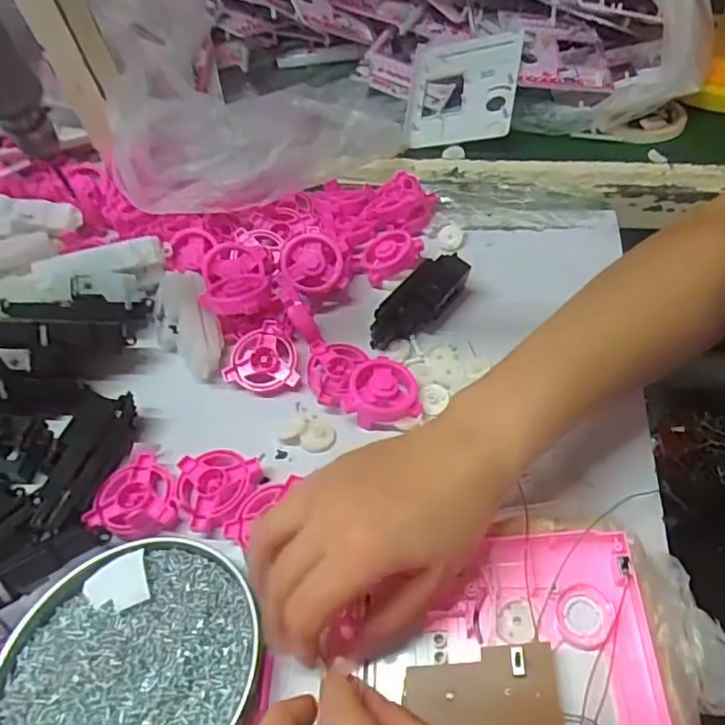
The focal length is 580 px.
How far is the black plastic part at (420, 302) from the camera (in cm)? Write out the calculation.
Edge pixels: (461, 258), (373, 348)
True size ~ 10.0 cm
Size in pixels = sqrt((461 - 373)**2 + (348 - 258)**2) = 126 px
Depth = focal length * true size / size in pixels = 580 * 10.0 / 126 = 46.0 cm
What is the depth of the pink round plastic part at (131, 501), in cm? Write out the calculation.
Edge pixels: (82, 516), (179, 516)
True size ~ 6.2 cm
Size in pixels = 179 - 82 = 97 px
Depth = focal length * true size / size in pixels = 580 * 6.2 / 97 = 37.1 cm
